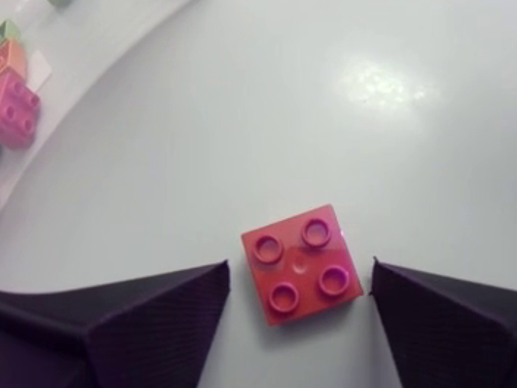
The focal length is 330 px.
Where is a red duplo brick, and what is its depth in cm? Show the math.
Position in the image: (302, 262)
Edge pixels: (252, 283), (347, 249)
Size in pixels = √((347 - 252)² + (283 - 249)²) = 101 px
Physical size ≈ 3.2 cm
Depth = focal length · physical size / size in pixels = 330 · 3.2 / 101 = 10.5 cm
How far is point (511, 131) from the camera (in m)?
0.130
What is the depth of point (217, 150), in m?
0.136
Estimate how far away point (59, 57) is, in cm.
16.2
